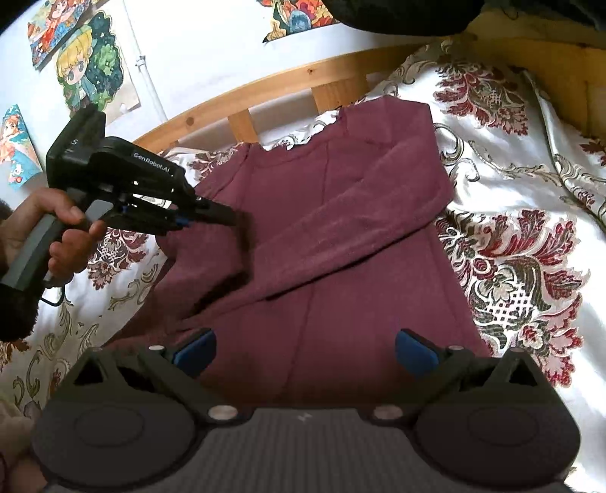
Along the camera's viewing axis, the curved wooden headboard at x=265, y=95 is 19.9 inches out.
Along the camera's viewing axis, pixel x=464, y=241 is 9.1 inches out.
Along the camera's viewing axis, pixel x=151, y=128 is 23.2 inches out.
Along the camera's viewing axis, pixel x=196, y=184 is 21.0 inches out.
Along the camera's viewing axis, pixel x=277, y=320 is 9.3 inches out.
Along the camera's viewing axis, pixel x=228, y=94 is 19.7 inches out.
